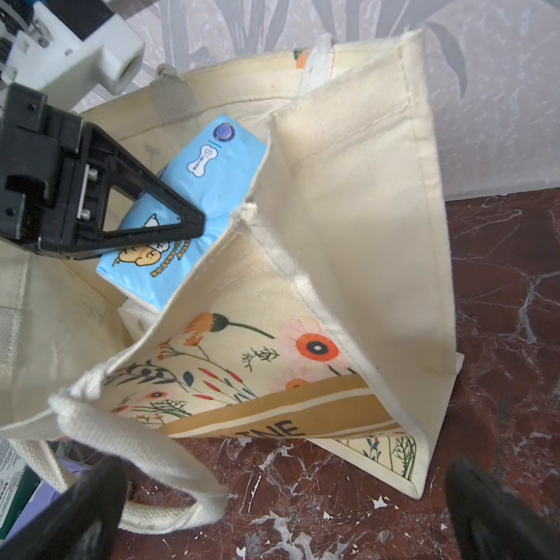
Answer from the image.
> how much further does the gripper need to advance to be level with the blue pack near column 212, row 171
No need to be exact.
approx. 169 mm
> in the cam frame, jaws up or down toward the blue pack near column 212, row 171
up
> My fingers vs the blue pack near column 212, row 171: how far apart, left to right? No need to be exact.
left: 50 mm
> The bag near column 304, row 327 is how far from the camera? No need to be exact.
approx. 165 mm
> side-to-side offset of the bag near column 304, row 327 from fingertips
No need to be exact.
right: 10 mm
